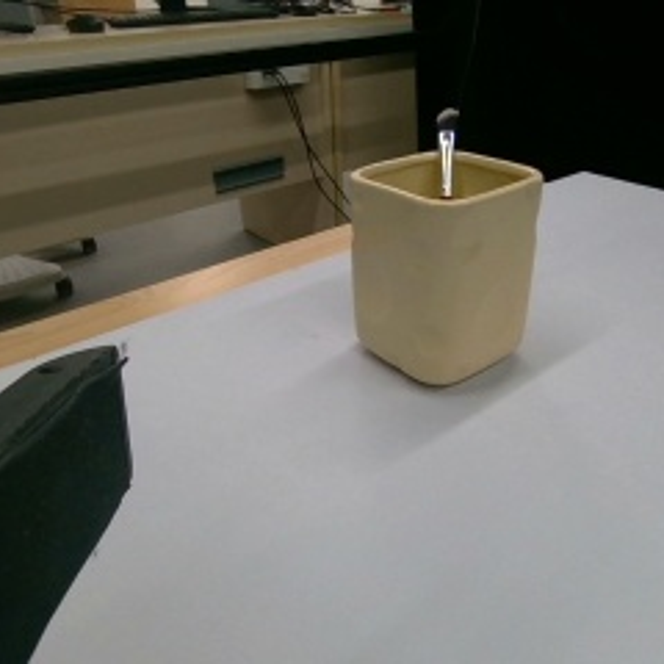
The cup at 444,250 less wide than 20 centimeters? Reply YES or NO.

YES

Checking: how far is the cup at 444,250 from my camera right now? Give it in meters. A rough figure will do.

0.29 meters from the camera.

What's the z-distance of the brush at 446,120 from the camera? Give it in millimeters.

350 millimeters, roughly.

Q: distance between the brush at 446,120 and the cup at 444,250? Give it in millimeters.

They're about 107 millimeters apart.

